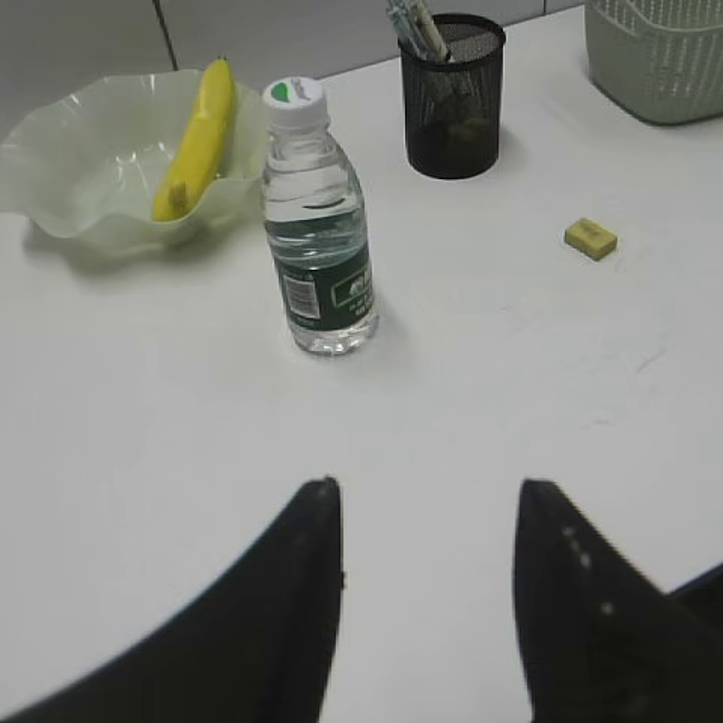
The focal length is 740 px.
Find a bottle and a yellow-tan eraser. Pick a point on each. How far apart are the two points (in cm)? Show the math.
Bottle: pixel (311, 187), depth: about 38.9 cm
Yellow-tan eraser: pixel (588, 237), depth: about 52.5 cm
Difference in the image plane: about 17.8 cm
Depth difference = 52.5 - 38.9 = 13.6 cm
Distance = sqrt(difference in the image plane^2 + depth difference^2) = sqrt(17.8^2 + 13.6^2) = 22.4 cm
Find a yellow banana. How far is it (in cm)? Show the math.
Location: (190, 173)
Opposite edges: (185, 137), (221, 151)
Apparent size = sqrt((221 - 185)^2 + (151 - 137)^2) = 39 px
Physical size: about 2.8 cm
Distance from the camera = focal length * physical size / apparent size = 740 * 2.8 / 39 = 53.1 cm
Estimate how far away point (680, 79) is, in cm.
59.6
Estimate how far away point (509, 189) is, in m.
0.588
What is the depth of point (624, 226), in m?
0.550
